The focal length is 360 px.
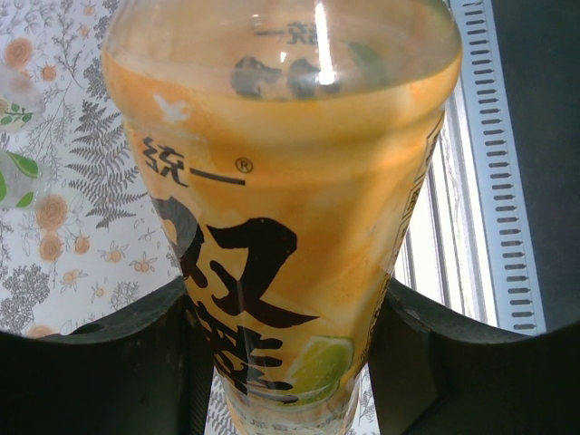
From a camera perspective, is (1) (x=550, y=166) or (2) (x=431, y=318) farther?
(1) (x=550, y=166)

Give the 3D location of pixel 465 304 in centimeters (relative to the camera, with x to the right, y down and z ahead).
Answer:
(16.9, 8.1, 33.3)

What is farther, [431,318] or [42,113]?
[42,113]

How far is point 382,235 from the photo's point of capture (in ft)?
0.21

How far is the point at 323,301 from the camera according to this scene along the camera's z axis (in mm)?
69

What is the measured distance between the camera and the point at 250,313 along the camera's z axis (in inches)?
2.84

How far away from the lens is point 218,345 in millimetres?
90

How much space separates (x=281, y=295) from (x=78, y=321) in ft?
1.31

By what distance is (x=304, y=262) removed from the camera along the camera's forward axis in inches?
2.42

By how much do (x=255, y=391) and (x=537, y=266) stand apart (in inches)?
13.33

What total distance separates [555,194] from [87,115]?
50.9 cm

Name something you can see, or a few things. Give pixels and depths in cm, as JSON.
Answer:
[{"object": "lime slice", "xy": [319, 364], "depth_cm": 8.4}, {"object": "yellow label", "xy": [281, 227], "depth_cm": 5.6}]

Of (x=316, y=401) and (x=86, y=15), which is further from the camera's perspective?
(x=86, y=15)

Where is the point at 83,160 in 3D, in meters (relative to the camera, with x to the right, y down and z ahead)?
(-0.236, -0.067, 0.409)

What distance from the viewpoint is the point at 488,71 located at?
362mm

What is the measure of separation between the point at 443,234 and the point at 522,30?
228 millimetres

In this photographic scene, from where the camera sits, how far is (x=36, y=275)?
39.7cm

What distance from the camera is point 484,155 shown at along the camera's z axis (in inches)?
13.74
